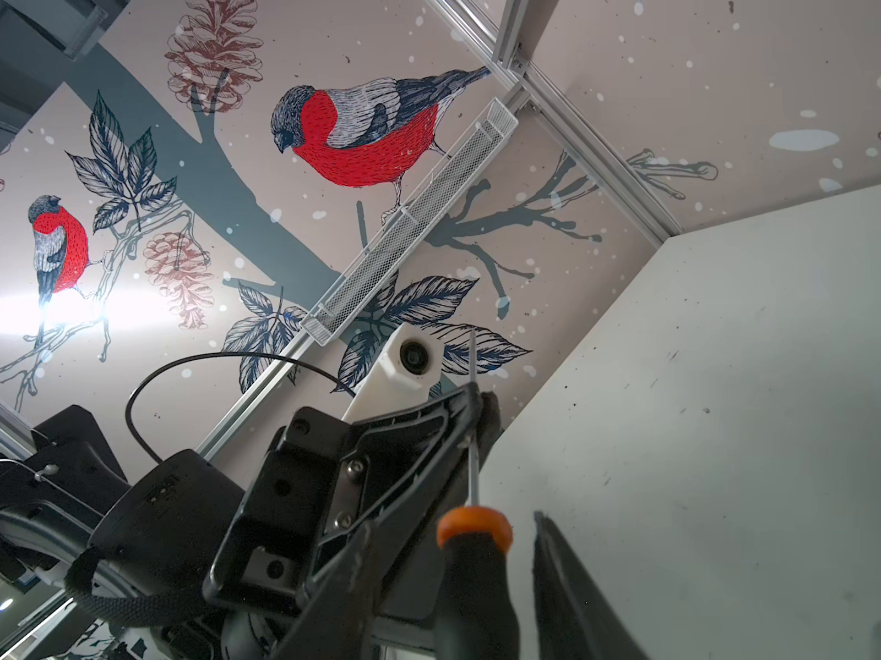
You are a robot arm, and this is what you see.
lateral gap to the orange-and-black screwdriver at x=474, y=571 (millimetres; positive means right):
5
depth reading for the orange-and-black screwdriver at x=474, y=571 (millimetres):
81
